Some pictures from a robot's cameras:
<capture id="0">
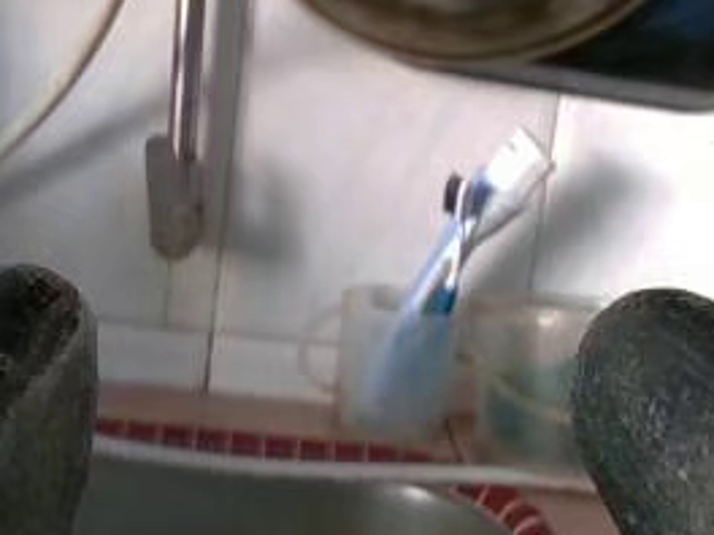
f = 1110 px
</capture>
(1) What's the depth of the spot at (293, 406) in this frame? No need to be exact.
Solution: 26 in
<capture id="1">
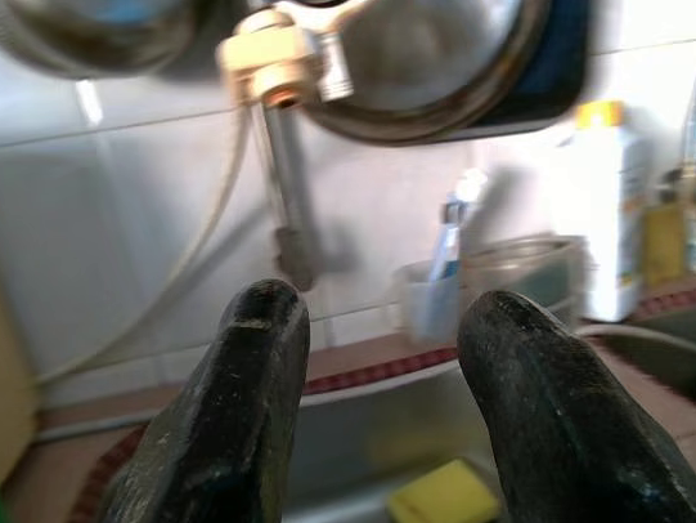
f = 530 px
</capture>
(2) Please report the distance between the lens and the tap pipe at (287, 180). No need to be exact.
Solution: 20 in
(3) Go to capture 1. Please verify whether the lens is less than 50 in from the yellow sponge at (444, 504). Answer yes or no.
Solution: yes
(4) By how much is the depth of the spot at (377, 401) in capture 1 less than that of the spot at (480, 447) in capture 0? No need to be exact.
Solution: 3 in
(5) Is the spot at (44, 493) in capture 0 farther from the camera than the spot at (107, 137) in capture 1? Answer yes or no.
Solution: no
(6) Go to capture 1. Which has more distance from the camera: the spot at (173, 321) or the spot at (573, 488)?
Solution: the spot at (173, 321)
